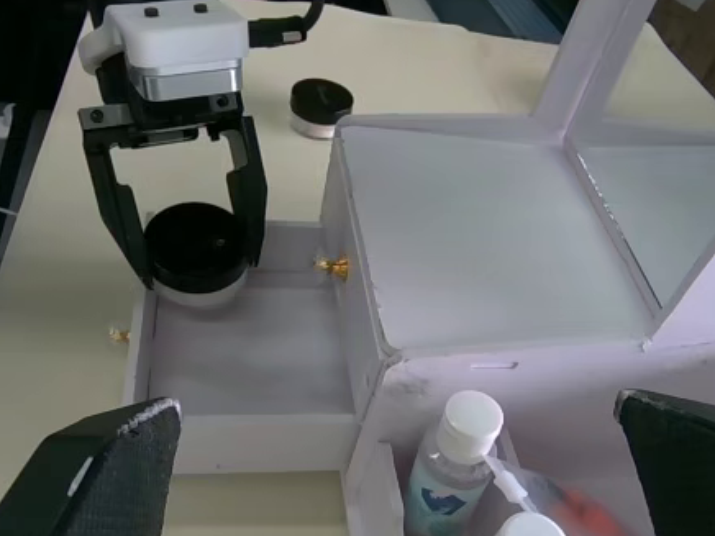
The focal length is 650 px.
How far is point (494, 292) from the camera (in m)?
0.28
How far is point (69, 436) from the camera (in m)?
0.07
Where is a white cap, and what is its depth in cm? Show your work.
Position in the image: (473, 420)
Edges: (452, 459), (484, 394)
Span in pixels = √((484 - 452)² + (459 - 394)²) = 72 px
True span ≈ 2.8 cm
Depth = focal length × true span / span in pixels = 650 × 2.8 / 72 = 25.3 cm
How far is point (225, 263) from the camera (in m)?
0.33
